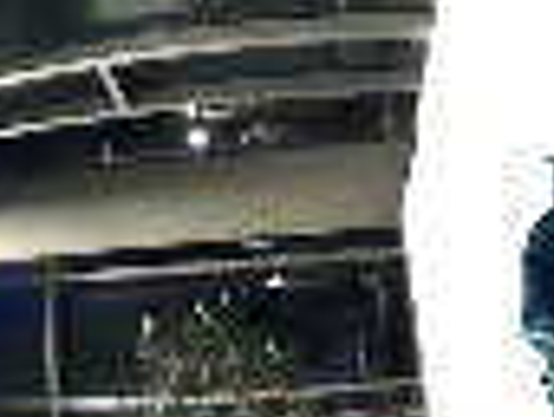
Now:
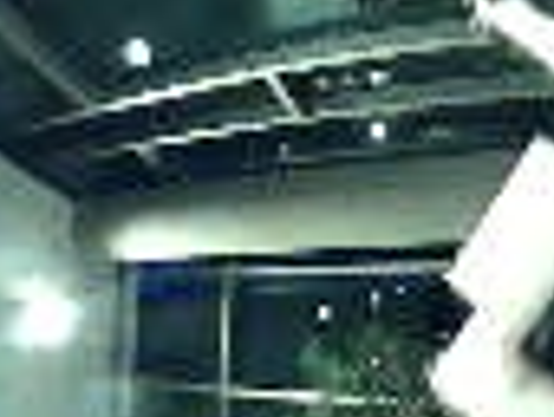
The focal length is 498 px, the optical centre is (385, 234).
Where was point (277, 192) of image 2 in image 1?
[100, 191]
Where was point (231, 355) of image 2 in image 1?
[58, 366]
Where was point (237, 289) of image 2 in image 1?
[61, 296]
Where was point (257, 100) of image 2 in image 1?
[87, 93]
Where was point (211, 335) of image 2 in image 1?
[37, 346]
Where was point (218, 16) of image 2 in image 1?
[53, 6]
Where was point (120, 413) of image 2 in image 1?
out of view
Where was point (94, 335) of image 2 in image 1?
out of view
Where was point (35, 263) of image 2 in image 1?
out of view
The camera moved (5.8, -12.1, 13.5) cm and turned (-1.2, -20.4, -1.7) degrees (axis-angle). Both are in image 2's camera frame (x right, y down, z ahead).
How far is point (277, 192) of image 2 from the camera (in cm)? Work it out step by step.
Same point in image 1: (100, 191)
Lens distortion: too large to triangulate
Depth ≈ 318.0 cm
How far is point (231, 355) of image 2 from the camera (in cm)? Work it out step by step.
Same point in image 1: (58, 366)
Lens distortion: too large to triangulate
Depth ≈ 419.4 cm
